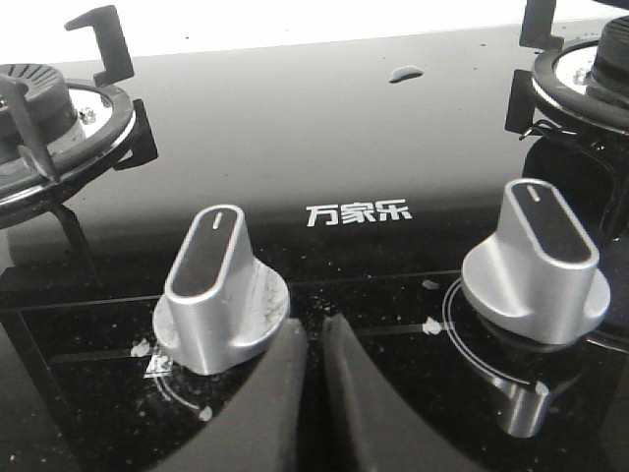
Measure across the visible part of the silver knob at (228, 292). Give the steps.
Actual size ≈ 4.4 cm
Endpoints: (193, 372), (250, 245)
Apparent size = √((250 − 193)² + (372 − 245)²) = 139 px
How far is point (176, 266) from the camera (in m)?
0.144
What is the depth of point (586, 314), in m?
0.143
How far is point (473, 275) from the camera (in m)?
0.163
